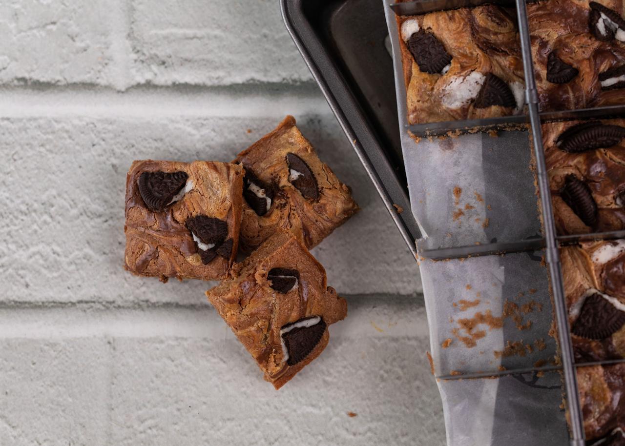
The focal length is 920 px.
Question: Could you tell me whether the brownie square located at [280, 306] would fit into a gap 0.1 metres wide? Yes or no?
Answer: Yes

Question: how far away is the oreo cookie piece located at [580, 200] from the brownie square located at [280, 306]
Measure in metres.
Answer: 0.17 metres

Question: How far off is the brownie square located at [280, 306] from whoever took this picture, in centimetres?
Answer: 52 centimetres

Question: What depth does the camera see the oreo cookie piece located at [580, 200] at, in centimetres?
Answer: 47 centimetres

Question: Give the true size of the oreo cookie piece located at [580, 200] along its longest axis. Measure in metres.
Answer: 0.03 metres

